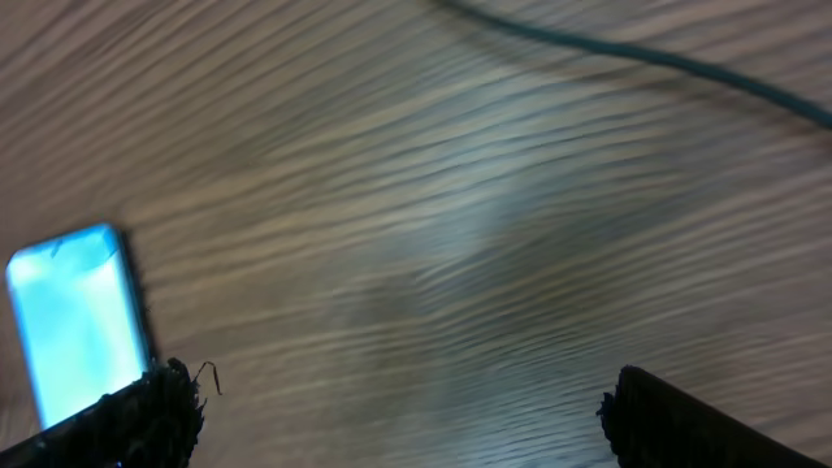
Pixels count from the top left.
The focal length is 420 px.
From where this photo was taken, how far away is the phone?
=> 218 mm
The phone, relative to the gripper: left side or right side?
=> Left
